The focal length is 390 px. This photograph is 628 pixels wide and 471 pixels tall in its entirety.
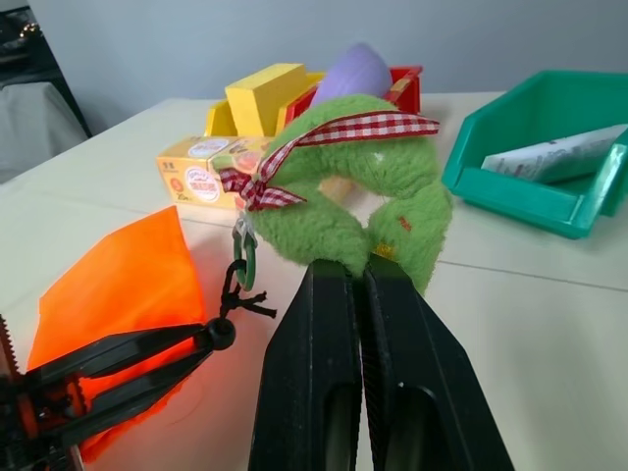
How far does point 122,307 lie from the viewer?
0.928ft

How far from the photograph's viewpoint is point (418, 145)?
0.341 feet

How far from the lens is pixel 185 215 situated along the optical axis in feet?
1.45

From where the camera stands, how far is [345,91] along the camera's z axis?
0.40 meters

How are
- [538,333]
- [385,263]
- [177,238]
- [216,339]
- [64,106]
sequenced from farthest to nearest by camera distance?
1. [64,106]
2. [177,238]
3. [538,333]
4. [216,339]
5. [385,263]

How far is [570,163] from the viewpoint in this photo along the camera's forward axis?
33.6 cm

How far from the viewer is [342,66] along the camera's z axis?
15.75 inches

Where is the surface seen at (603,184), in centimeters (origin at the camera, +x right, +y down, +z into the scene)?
(20.1, -3.4, 26.0)

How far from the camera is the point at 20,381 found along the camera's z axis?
16.2 centimetres

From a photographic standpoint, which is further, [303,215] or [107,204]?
[107,204]

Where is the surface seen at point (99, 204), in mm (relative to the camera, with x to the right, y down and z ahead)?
(-274, -40, 502)

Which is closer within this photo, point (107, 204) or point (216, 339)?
point (216, 339)

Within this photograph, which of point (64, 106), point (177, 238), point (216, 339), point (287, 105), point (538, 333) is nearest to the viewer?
point (216, 339)

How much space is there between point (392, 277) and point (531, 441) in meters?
0.17

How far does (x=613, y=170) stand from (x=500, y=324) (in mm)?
130

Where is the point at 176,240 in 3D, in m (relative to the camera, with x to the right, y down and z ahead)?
(-0.108, 0.005, 0.314)

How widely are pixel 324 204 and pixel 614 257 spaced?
281mm

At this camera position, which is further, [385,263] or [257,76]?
[257,76]

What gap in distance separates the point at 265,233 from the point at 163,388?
120 mm

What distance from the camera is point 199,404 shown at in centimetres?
24.4

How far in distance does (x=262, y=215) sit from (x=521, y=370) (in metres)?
0.20

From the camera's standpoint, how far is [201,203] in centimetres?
45.1

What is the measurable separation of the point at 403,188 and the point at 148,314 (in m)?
0.23
